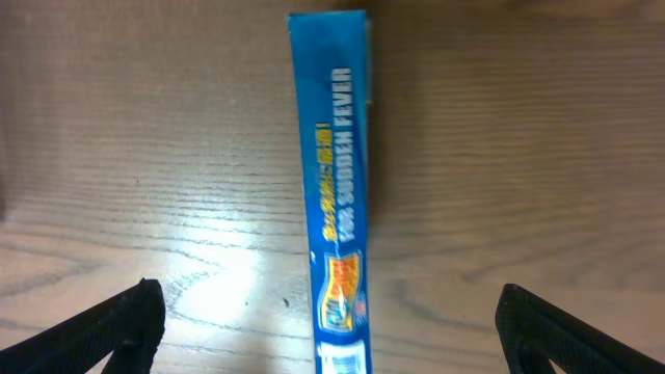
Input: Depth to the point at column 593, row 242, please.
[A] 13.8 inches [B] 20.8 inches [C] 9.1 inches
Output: C
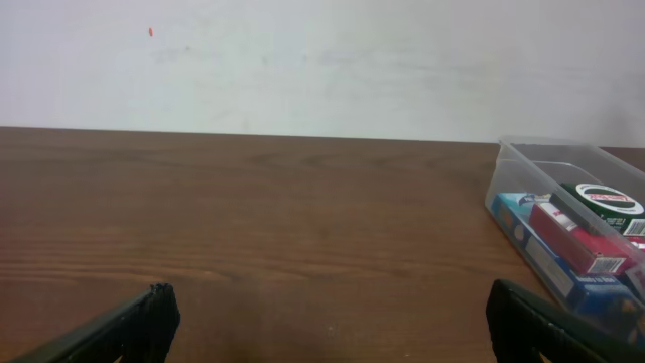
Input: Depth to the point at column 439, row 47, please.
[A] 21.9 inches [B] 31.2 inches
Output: A
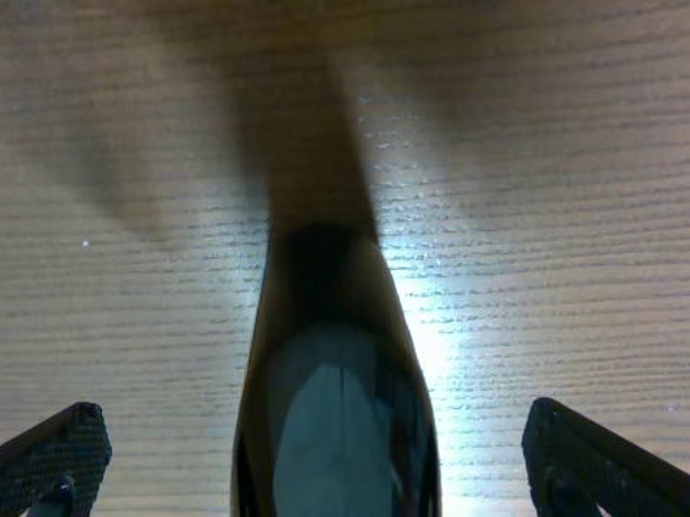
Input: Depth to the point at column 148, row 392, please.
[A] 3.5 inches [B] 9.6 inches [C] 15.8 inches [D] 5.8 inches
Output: D
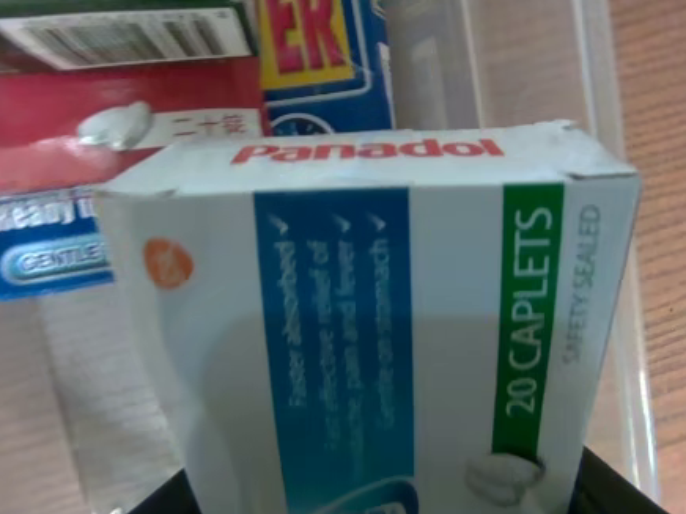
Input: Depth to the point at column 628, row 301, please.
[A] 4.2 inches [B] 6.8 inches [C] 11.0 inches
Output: B
